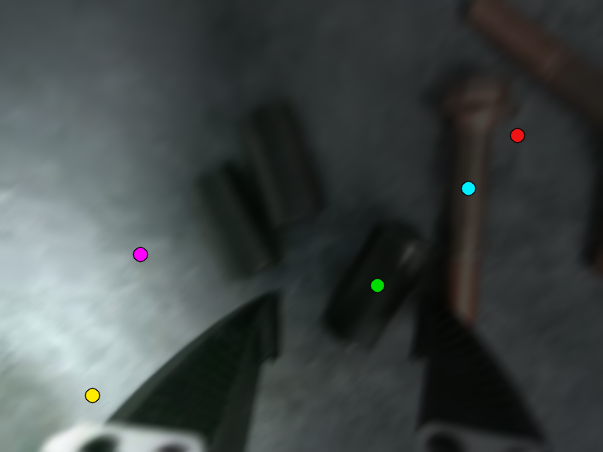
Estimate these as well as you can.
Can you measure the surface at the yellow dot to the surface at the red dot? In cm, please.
around 16.7 cm
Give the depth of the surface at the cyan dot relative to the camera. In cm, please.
around 11.0 cm
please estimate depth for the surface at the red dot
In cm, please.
around 11.5 cm
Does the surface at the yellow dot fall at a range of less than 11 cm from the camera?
no
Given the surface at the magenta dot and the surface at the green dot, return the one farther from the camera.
the surface at the magenta dot
